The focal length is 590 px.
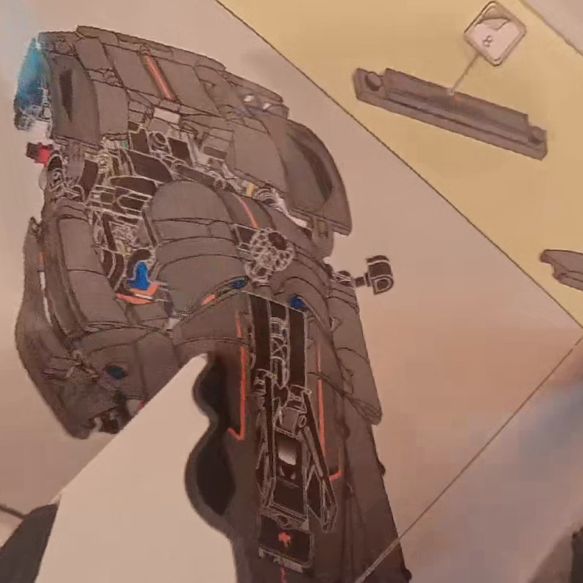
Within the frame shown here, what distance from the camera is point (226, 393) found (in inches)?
5.48

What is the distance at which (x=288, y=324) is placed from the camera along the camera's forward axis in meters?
0.135

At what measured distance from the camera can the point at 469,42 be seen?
12.3 cm

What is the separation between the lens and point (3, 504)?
0.163 meters

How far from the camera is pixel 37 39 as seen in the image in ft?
0.567
